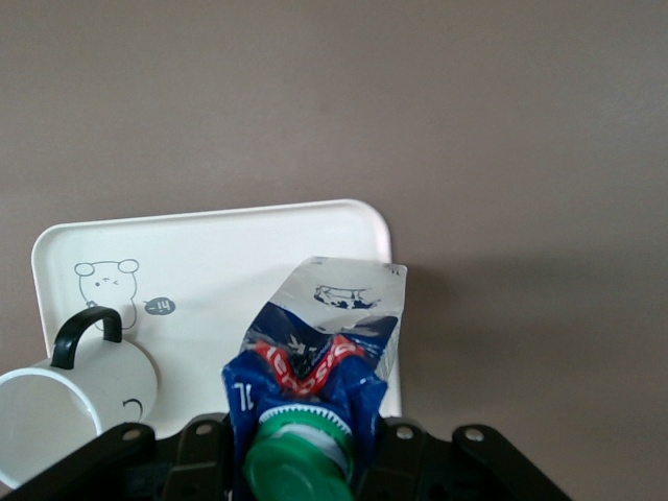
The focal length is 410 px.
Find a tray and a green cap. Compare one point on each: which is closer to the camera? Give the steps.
Tray: at (189, 279), depth: about 34.7 cm
Green cap: at (300, 453), depth: about 9.5 cm
Depths: 9.5 < 34.7
Closer to the camera: green cap
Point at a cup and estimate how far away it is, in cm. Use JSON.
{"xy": [58, 404], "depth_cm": 33.3}
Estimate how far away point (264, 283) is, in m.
0.341
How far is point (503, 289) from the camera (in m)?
0.330
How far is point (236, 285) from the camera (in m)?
0.344
